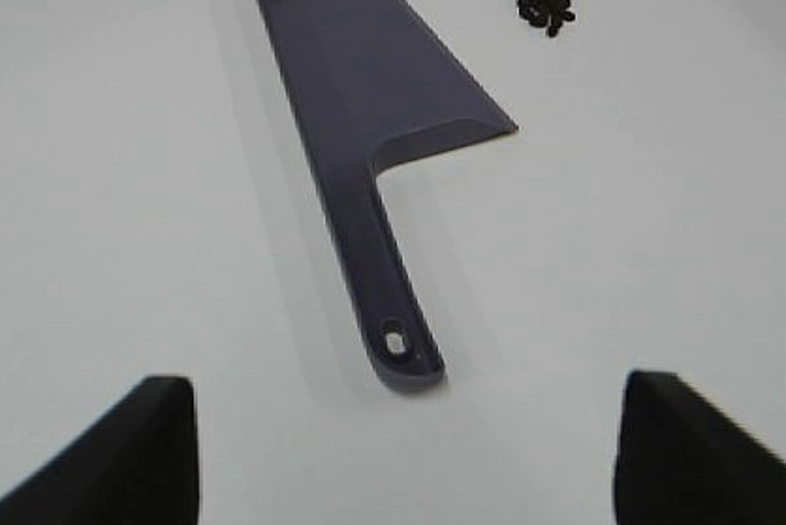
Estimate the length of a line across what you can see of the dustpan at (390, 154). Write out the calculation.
Real span ~ 11.5 cm
Edge pixels: (315, 178), (509, 117)
Apparent span = sqrt((509 - 315)**2 + (178 - 117)**2) = 203 px
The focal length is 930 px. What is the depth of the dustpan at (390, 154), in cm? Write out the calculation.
Depth = focal length * real span / apparent span = 930 * 11.5 / 203 = 52.7 cm
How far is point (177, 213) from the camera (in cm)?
49.4
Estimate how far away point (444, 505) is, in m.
0.379
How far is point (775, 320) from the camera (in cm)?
42.7
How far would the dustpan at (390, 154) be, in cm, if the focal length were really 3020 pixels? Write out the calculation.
Depth = focal length * real span / apparent span = 3020 * 11.5 / 203 = 171.1 cm
